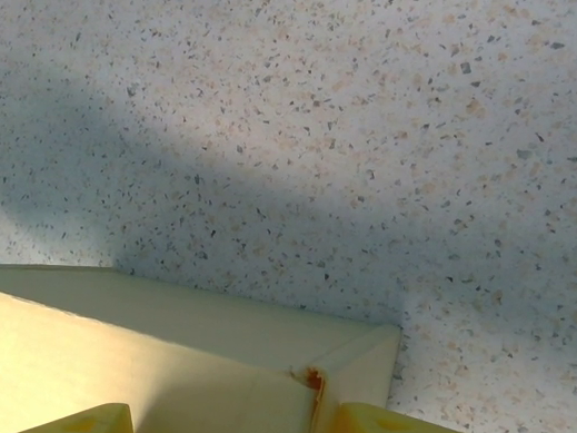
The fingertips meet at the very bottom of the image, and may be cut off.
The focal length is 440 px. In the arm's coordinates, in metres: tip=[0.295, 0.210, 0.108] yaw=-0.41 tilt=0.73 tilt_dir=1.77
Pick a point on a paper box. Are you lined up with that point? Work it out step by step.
Paper box: pixel (232, 383)
Spot straight below the gripper: (232, 424)
Gap right in the picture: about 0.003 m
Gap up in the picture: about 0.010 m
Picture right, in the arm's axes = (cos(yaw), sin(yaw)) = (cos(-0.41), sin(-0.41)) = (0.917, -0.399)
Picture up, in the arm's axes = (-sin(yaw), cos(yaw)) = (0.399, 0.917)
Move = gap right * picture right + gap up * picture up = 0.003 * (0.917, -0.399) + 0.010 * (0.399, 0.917) = (0.007, 0.008) m
Goal = tip + move = (0.295, 0.210) + (0.007, 0.008) = (0.302, 0.218) m
Length of the move = sqrt(0.007^2 + 0.008^2) = 0.011 m
Lined up (within 0.02 m)? 0.011 < 0.02, so yes
